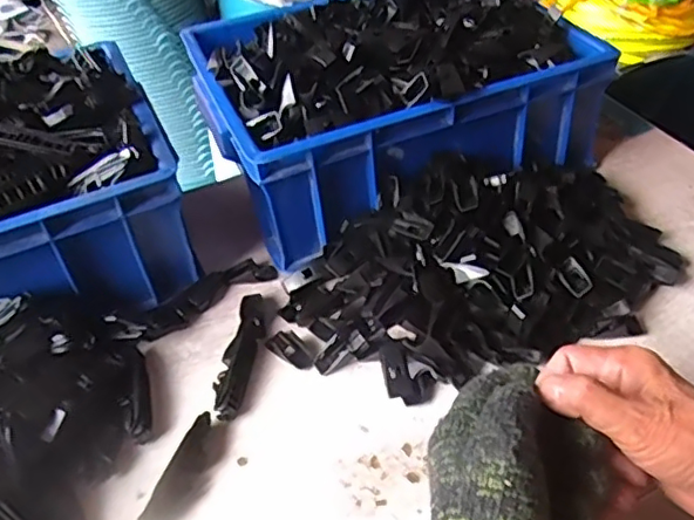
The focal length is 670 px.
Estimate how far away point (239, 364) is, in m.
0.493
